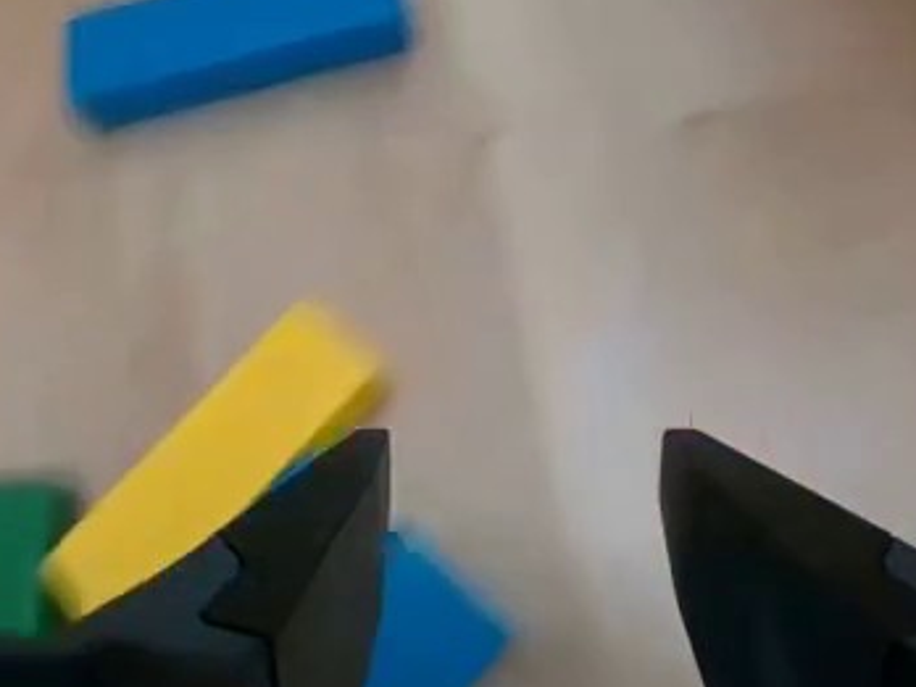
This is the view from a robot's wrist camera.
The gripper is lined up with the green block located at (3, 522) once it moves 10.2 cm left and 4.6 cm down.
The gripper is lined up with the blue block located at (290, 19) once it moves 5.0 cm left and 5.0 cm up.
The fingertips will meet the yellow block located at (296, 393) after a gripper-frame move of 4.1 cm left, 2.1 cm down and 6.3 cm forward.
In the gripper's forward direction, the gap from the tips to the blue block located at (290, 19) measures 13.2 cm.
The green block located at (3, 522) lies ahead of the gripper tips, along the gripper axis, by 5.3 cm.
